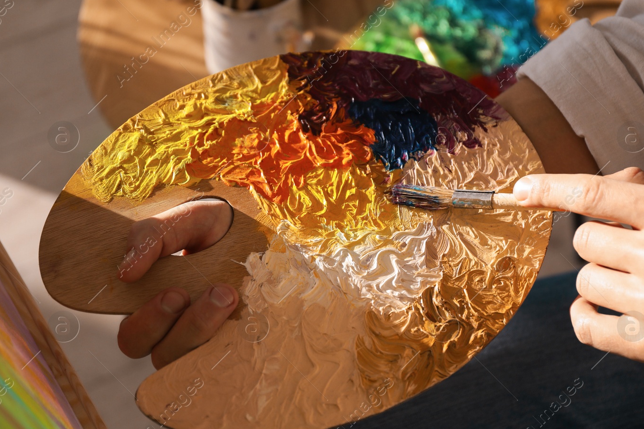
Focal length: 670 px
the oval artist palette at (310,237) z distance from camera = 0.396 m
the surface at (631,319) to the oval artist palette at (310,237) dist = 0.185 m
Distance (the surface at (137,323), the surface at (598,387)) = 0.318 m
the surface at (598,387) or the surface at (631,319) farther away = the surface at (598,387)
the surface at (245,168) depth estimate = 0.421 m
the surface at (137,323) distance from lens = 0.380 m
